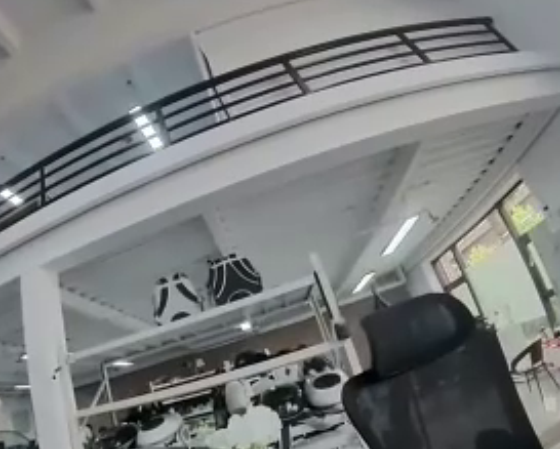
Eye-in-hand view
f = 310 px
distance camera pixel 140,156 265 centimetres
What's the camera's distance to pixel 70,251? 197 centimetres
From pixel 134,310, how far is pixel 466,433? 441 centimetres
Which has more distance from the camera: pixel 134,310 or pixel 312,210? pixel 134,310
